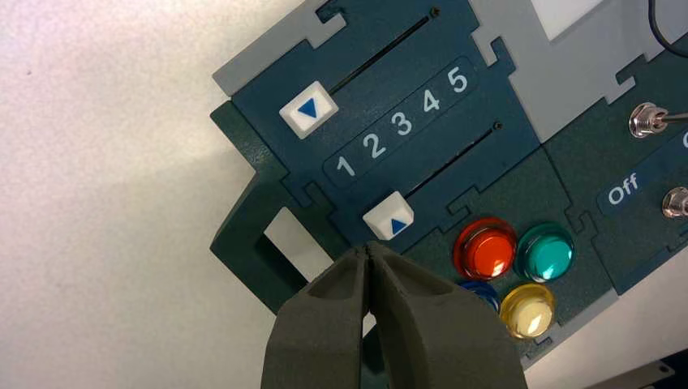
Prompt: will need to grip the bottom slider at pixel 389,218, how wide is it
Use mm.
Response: Approximately 19 mm.

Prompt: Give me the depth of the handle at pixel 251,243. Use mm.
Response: About 149 mm.

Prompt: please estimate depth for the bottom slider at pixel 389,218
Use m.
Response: Somewhere near 0.146 m.

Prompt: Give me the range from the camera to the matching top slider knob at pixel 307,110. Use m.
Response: Depth: 0.125 m.

